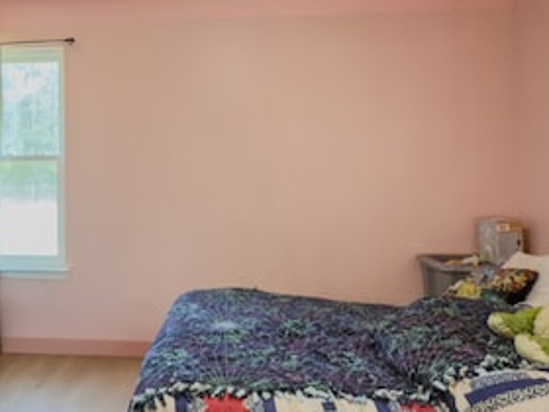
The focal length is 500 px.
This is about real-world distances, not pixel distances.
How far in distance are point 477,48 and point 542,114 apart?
2.22 feet

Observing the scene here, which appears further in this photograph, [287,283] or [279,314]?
[287,283]

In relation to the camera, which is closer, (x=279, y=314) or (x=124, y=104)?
(x=279, y=314)

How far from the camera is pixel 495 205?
12.6ft

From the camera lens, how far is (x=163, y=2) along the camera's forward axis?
11.9 ft

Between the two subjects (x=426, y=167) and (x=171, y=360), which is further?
(x=426, y=167)

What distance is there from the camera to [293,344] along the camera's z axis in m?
2.23

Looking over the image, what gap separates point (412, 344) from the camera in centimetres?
208

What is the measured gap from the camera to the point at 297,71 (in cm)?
373

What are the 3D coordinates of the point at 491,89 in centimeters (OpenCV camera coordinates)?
(149, -84, 379)

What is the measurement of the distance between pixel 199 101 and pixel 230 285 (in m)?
1.41

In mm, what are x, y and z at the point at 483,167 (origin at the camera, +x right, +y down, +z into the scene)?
(1433, -289, 3829)

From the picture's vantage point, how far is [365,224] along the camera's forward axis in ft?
12.6

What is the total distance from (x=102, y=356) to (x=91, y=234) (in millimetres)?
935

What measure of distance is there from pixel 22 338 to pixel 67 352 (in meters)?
0.38

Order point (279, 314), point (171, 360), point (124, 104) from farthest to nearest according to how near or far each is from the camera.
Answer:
point (124, 104) > point (279, 314) > point (171, 360)

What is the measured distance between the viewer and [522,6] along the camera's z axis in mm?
3637

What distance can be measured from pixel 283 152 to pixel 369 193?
694 mm

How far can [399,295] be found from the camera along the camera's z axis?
387 centimetres

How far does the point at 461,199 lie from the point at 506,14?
1338 millimetres

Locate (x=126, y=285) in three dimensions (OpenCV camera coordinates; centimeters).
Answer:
(-117, 60, 376)

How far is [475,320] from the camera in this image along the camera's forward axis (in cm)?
240

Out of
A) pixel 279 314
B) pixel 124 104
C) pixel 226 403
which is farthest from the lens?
pixel 124 104
